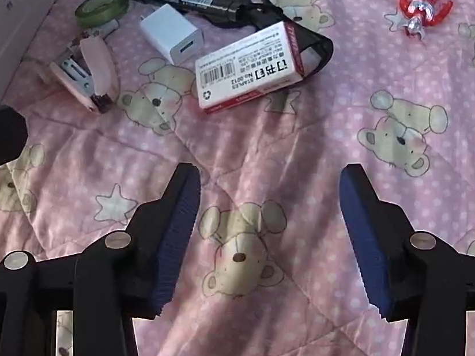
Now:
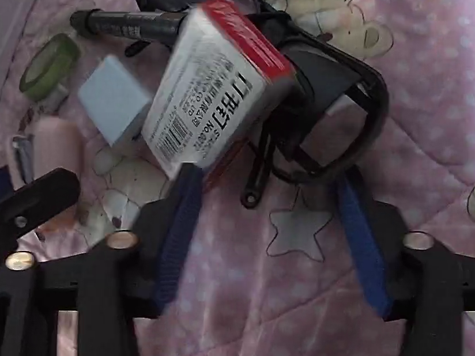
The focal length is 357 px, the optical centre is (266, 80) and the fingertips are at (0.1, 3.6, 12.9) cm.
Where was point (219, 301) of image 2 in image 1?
[229, 143]
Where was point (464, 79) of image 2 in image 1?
[370, 45]
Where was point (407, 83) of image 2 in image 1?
[339, 42]
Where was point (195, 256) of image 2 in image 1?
[214, 120]
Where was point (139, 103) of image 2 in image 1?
[190, 30]
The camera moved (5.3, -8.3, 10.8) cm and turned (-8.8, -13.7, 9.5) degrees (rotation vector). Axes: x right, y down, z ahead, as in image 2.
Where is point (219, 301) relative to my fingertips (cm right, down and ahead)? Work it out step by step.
In image 1: (229, 143)
Lens distortion: too large to triangulate
Estimated depth ≈ 11.9 cm
Right of the camera ≈ -1.8 cm
Down from the camera ≈ 8.7 cm
From the fingertips = (right, down, depth) - fingertips = (-1.8, 8.7, 11.9) - (0.1, 3.6, 12.9) = (-1.9, 5.1, -1.0) cm
Between the fingers? no
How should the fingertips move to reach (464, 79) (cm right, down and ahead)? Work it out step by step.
In image 1: (370, 45)
Lens distortion: large, but it has little effect on this depth
Without the rotation = (370, 45) rotated by (8.8, 13.7, -9.5) degrees = (463, -46)
Parallax in y = -46 - 79 = -125 px
Pixels from centre = -46 - 80 = -126 px
Depth = (focal length · move down - pixels from centre · move ahead) / parallax = (357 · (-8.3) - (-126) · 10.8) / (-125) = (-2963.1 - (-1360.8)) / (-125) = -1602.3 / (-125) = 12.8 cm
Right of the camera ≈ 8.0 cm
Down from the camera ≈ 0.0 cm
From the fingertips = (right, down, depth) - fingertips = (8.0, 0.0, 12.8) - (0.1, 3.6, 12.9) = (7.9, -3.6, -0.1) cm
Between the fingers? no
